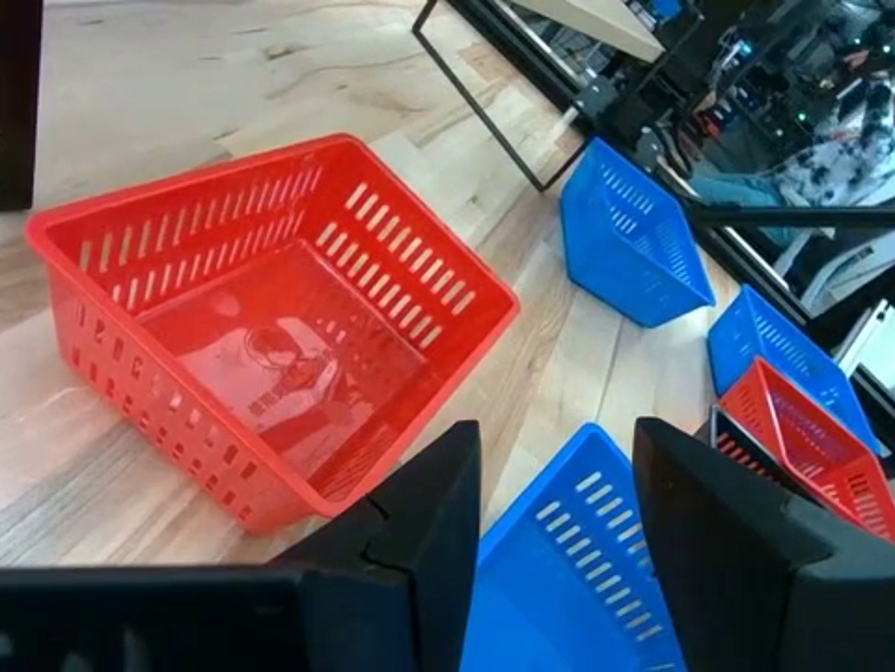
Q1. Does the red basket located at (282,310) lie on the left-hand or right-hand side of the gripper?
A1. left

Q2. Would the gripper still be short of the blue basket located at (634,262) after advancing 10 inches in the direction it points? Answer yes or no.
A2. yes

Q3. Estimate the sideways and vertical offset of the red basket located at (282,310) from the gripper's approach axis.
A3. left: 109 millimeters; down: 23 millimeters

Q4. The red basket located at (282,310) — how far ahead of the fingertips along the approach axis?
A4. about 161 millimeters

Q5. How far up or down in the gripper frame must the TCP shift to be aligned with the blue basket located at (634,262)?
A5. down: 42 millimeters

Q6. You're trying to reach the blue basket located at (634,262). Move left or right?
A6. right

